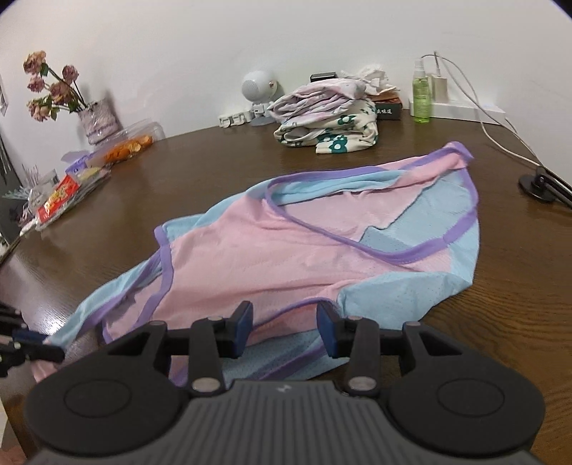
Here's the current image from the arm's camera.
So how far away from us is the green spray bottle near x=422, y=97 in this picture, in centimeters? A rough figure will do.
40 cm

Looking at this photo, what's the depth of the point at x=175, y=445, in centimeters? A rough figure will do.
3 cm

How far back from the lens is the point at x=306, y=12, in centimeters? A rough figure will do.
42 cm

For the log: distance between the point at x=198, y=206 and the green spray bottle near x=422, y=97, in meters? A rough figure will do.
0.43 m

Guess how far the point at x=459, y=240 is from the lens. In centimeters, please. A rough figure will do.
19 cm

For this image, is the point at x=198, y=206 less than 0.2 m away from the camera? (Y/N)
N

